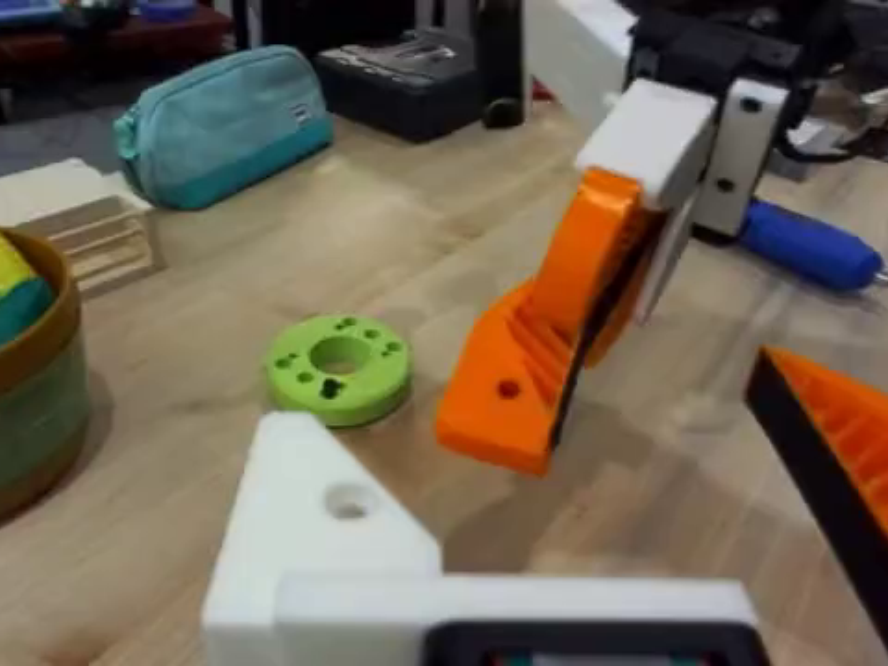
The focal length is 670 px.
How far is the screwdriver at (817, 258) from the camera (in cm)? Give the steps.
Physical span ≈ 4.5 cm
Edge pixels: (810, 278), (831, 227)
Span in the image = √((831 − 810)² + (278 − 227)²) = 55 px
Distance from the camera = focal length × physical span ÷ span in the image = 670 × 4.5 ÷ 55 = 54.8 cm
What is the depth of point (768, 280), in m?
0.569
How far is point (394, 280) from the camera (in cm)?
52.3
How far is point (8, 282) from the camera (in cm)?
32.5
